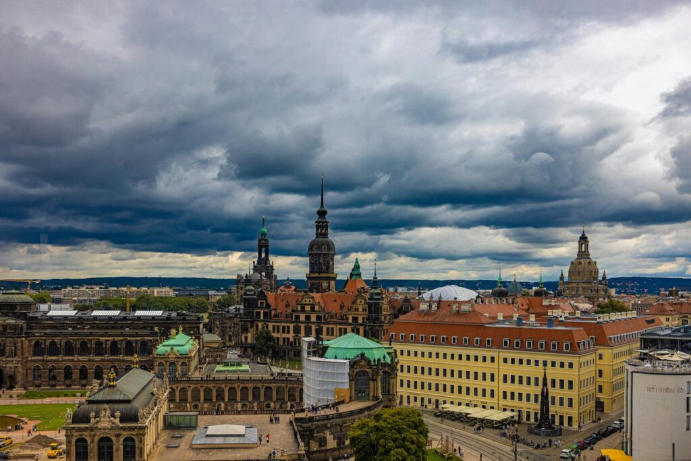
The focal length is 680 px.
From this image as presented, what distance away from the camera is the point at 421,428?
77.9 metres

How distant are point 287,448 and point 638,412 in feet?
135

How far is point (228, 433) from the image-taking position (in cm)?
7506

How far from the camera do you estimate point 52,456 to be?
248 ft

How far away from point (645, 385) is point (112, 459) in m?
59.6

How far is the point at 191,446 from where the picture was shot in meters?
72.9

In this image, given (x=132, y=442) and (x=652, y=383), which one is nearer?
(x=132, y=442)

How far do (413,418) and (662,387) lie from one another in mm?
29259

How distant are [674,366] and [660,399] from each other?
4358mm

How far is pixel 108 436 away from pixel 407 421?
3182 cm

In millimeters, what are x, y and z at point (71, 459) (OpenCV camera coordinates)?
(-26610, 22257, 65750)

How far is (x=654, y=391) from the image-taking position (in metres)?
78.8

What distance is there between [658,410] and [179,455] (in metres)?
54.1

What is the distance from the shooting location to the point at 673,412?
77875 millimetres

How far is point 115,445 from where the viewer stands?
217 feet

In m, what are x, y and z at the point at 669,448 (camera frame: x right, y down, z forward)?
(37.09, 24.98, 77.69)

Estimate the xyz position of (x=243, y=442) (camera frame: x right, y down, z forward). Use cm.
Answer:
(-1114, 2309, 7388)

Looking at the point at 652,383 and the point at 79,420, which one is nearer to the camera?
the point at 79,420

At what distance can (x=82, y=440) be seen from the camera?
65938 millimetres

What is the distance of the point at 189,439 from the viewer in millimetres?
76875
